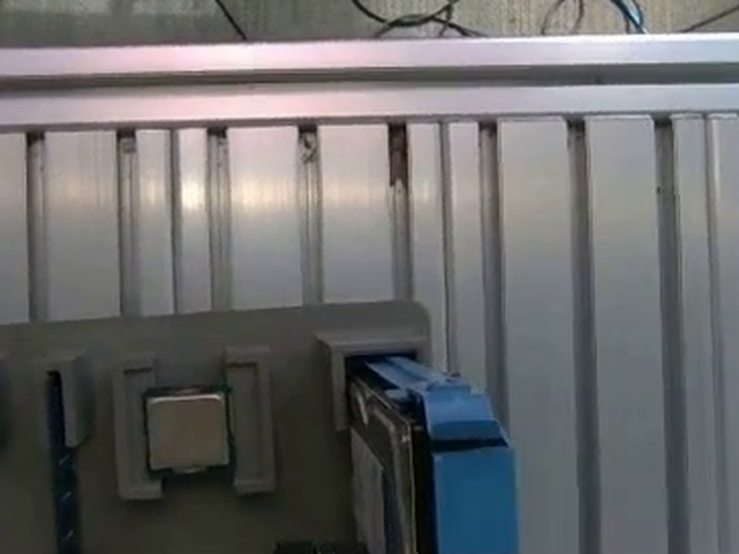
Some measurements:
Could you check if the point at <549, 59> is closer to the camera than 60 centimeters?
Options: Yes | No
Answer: Yes
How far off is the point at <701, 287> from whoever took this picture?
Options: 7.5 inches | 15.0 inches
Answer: 15.0 inches
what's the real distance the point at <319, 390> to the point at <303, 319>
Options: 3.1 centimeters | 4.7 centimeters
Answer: 3.1 centimeters
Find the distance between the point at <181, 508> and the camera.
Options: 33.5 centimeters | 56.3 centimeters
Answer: 33.5 centimeters
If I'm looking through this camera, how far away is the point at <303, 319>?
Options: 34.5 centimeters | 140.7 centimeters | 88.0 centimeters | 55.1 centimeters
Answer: 34.5 centimeters
